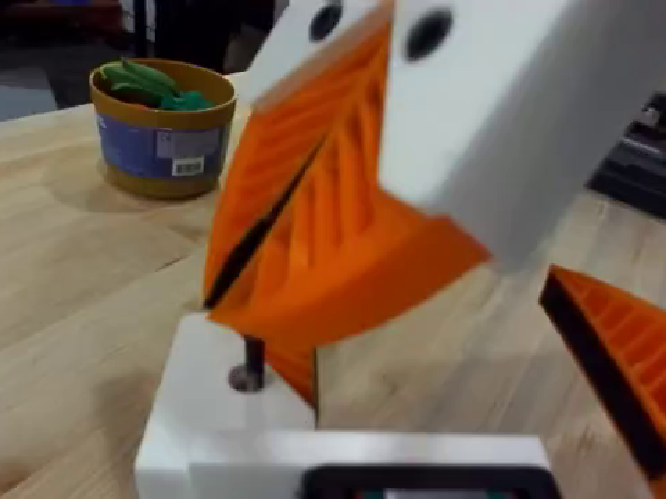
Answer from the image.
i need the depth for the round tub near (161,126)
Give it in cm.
About 43.9 centimetres
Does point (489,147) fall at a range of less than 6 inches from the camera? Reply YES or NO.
YES
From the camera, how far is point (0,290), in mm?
About 359 millimetres
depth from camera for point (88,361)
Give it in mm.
About 327 millimetres
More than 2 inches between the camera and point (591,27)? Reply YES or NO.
YES
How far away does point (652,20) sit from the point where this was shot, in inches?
About 4.1 inches
